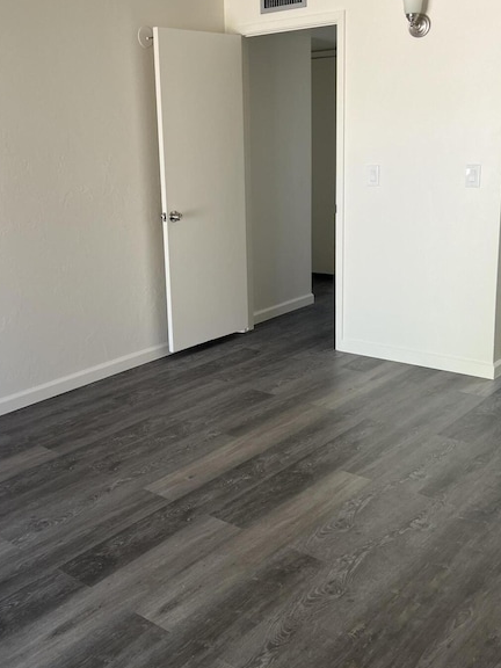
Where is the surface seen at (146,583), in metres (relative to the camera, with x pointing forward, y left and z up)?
(2.34, 0.34, -0.81)

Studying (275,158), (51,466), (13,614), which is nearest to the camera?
(13,614)

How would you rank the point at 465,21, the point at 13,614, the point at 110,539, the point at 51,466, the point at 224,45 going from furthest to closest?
the point at 224,45
the point at 465,21
the point at 51,466
the point at 110,539
the point at 13,614

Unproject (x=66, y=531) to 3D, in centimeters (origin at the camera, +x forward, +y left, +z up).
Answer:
(264, 69, -73)

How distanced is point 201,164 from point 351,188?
0.96 metres

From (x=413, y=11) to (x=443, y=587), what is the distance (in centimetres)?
291

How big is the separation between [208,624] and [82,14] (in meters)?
3.16

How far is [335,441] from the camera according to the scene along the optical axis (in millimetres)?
3340

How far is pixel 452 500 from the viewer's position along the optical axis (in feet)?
9.30

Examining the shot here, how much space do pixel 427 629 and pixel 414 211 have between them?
2.58 metres

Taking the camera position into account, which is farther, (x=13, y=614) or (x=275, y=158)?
(x=275, y=158)

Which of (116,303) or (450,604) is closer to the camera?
(450,604)

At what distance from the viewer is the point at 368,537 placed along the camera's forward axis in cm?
259

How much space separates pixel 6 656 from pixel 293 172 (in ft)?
14.1

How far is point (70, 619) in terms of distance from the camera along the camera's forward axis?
217 centimetres

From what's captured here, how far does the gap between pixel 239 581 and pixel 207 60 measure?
10.5ft

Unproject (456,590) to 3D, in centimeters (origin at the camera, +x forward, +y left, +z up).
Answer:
(230, -64, -79)

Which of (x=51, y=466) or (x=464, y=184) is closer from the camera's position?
(x=51, y=466)

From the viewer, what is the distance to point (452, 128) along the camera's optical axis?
389 centimetres

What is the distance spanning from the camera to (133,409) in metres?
3.78

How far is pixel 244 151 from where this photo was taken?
192 inches

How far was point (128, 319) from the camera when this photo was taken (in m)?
4.35

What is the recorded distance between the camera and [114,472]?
3.09 m
